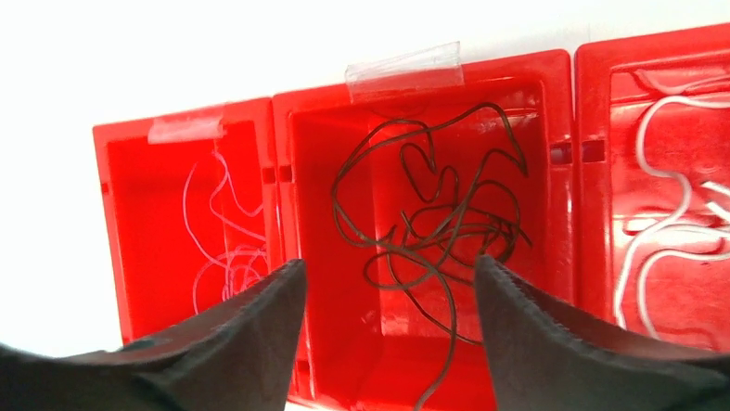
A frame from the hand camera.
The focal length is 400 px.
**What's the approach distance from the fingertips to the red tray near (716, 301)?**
0.5 cm

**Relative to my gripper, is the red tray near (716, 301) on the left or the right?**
right

